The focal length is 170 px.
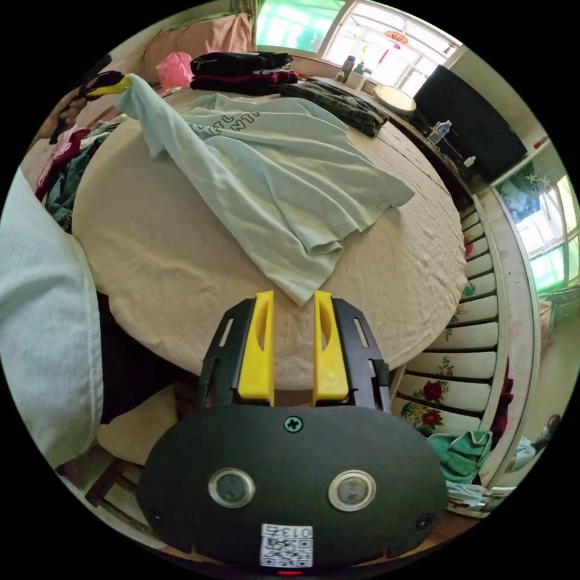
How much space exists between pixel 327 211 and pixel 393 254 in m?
0.13

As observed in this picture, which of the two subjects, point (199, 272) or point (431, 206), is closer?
point (199, 272)

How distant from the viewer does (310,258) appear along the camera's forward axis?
0.19 meters

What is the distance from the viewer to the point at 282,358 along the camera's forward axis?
16.8cm

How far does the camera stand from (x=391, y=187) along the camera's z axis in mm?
231

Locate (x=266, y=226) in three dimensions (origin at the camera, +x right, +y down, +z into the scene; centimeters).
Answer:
(-2.8, -7.5, 17.9)

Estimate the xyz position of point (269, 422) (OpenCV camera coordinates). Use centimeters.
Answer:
(-0.7, 4.1, 4.5)

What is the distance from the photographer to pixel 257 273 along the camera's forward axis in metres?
0.18

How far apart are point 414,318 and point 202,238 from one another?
318 mm

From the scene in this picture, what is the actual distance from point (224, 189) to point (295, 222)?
0.312 ft

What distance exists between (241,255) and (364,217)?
0.616 ft

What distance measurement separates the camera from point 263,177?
7.69 inches

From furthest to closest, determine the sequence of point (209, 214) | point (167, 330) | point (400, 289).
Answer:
point (400, 289)
point (209, 214)
point (167, 330)

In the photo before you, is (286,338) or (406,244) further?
(406,244)

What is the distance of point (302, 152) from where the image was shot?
8.64 inches

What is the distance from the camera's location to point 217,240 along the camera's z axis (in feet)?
0.58

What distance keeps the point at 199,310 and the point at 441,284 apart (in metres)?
0.42

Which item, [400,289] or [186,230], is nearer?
[186,230]

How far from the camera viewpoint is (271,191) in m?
0.20

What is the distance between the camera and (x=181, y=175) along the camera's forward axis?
0.18 metres

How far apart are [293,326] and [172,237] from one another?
176 mm

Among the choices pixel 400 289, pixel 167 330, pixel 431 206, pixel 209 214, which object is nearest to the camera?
pixel 167 330

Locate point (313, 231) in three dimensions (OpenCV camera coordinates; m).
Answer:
(0.027, -0.075, 0.197)
